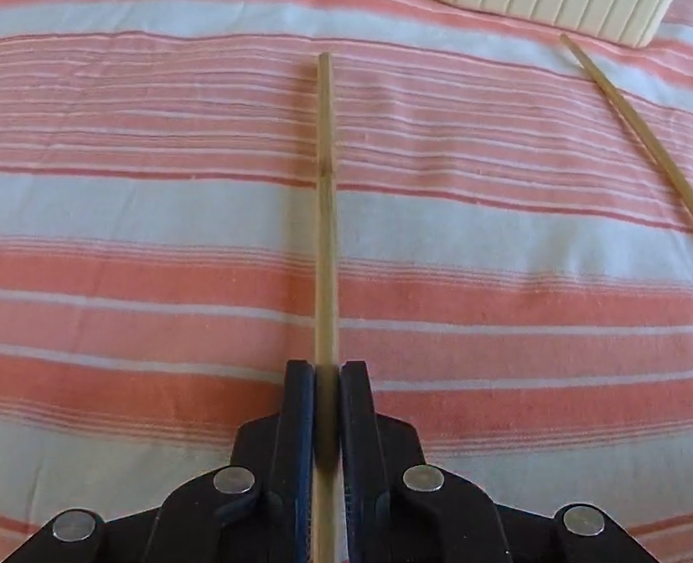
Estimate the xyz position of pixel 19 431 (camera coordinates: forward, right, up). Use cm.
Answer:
(10.6, -8.0, -3.9)

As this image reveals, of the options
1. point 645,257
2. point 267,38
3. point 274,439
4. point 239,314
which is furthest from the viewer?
point 267,38

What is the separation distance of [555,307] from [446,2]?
6.90 inches

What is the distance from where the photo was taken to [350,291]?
14.2 centimetres

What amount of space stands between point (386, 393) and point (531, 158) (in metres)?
0.11

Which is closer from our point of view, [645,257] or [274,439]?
[274,439]

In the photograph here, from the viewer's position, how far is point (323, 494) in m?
0.11

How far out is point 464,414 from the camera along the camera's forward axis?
129mm

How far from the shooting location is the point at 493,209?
16.5 centimetres

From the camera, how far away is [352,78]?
188mm

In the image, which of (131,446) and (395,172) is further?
(395,172)

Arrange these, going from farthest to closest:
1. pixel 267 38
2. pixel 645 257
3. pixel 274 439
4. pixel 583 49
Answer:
pixel 583 49, pixel 267 38, pixel 645 257, pixel 274 439

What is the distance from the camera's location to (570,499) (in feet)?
0.39

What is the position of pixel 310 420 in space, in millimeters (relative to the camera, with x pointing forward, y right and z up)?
(99, -7, -27)

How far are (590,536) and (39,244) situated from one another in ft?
0.50

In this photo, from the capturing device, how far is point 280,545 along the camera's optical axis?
0.234 feet

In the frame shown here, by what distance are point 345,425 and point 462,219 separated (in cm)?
9.0

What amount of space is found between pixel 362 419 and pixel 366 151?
0.337 ft

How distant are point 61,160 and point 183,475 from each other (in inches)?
4.29

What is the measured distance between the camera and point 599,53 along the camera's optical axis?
235mm

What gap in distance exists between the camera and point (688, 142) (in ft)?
0.69

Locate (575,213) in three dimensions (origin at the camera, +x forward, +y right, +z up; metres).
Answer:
(0.171, 0.082, 0.023)

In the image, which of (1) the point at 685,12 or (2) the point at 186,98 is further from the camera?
(1) the point at 685,12
